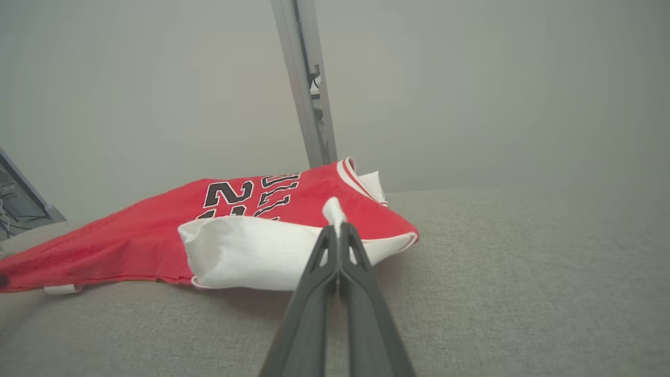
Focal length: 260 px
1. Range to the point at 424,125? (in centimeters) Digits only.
55.0
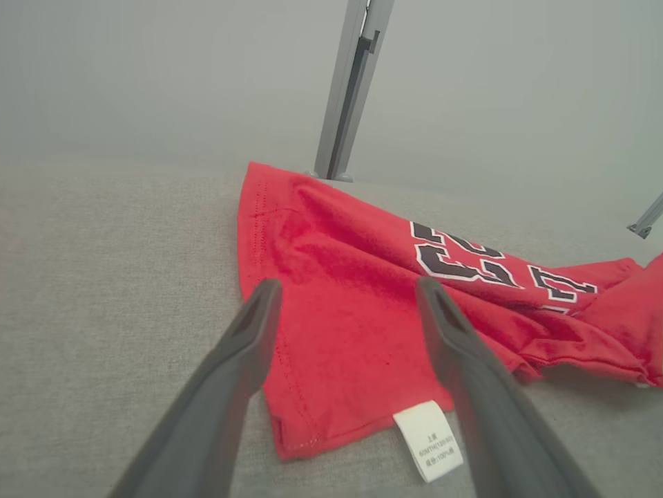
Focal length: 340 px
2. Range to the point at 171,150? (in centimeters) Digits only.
61.5
